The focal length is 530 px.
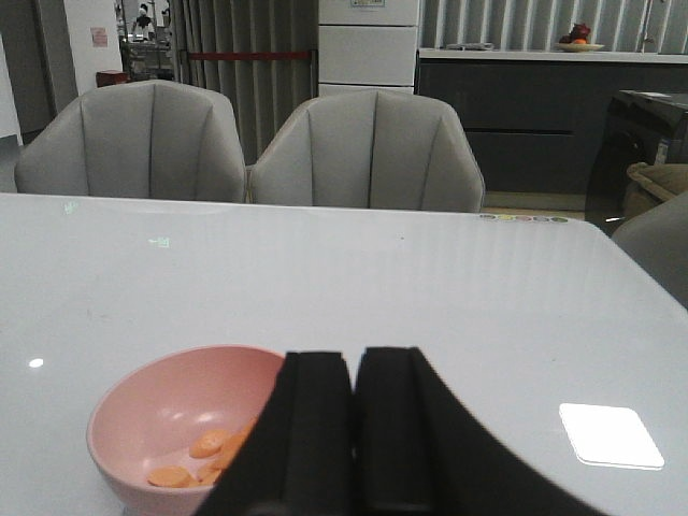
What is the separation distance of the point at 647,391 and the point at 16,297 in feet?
2.064

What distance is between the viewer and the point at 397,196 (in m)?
1.152

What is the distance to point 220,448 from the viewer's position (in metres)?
0.361

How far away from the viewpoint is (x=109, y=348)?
19.32 inches

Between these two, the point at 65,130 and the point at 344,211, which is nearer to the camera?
the point at 344,211

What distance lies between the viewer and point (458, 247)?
73.7 cm

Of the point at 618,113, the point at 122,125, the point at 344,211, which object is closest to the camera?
the point at 344,211

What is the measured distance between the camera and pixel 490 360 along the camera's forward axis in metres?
0.483

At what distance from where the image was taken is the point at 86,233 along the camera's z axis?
0.764 meters

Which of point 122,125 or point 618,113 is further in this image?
point 618,113

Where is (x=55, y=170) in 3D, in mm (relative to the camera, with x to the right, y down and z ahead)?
(-604, -159, 1129)

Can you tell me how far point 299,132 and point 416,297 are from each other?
2.122ft

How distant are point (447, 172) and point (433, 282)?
1.592ft

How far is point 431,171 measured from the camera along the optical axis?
110.4cm

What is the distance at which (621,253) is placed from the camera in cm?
72.9

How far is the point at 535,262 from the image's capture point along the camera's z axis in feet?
2.281

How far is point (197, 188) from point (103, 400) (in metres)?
0.886

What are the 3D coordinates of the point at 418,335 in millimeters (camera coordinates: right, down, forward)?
(76, 89, 520)

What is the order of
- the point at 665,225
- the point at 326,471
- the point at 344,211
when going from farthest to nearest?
the point at 344,211, the point at 665,225, the point at 326,471

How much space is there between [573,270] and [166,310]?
49.2 cm

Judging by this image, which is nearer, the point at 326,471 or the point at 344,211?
the point at 326,471

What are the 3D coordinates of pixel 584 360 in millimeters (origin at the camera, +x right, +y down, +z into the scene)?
(223, 105, 489)

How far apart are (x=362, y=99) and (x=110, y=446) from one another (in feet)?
3.233
